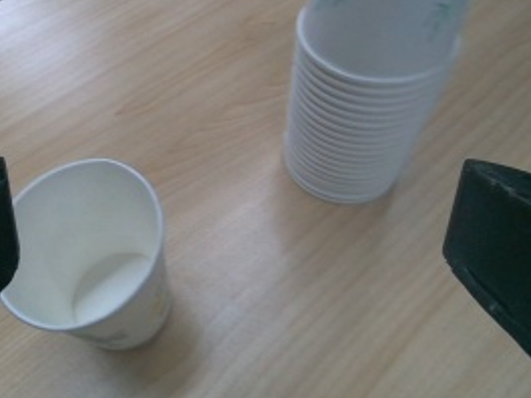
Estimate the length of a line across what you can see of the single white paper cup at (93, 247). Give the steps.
Real span ≈ 7.5 cm
Edge pixels: (80, 337), (106, 159)
Span in pixels = sqrt((106 - 80)^2 + (337 - 159)^2) = 180 px
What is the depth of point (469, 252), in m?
0.081
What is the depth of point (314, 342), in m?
0.220
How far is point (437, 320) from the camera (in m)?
0.220
